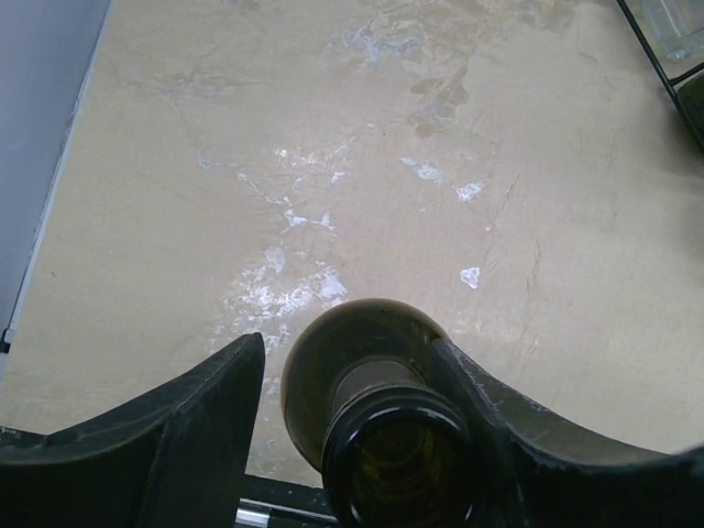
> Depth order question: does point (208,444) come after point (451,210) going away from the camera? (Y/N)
N
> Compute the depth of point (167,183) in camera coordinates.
38.5 centimeters
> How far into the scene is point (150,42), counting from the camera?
40.2 centimeters
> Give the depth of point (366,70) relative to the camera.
39.9 centimeters
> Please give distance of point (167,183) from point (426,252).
21.4 centimeters
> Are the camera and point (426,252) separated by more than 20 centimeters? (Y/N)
Y
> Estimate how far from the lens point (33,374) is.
36.5 centimeters
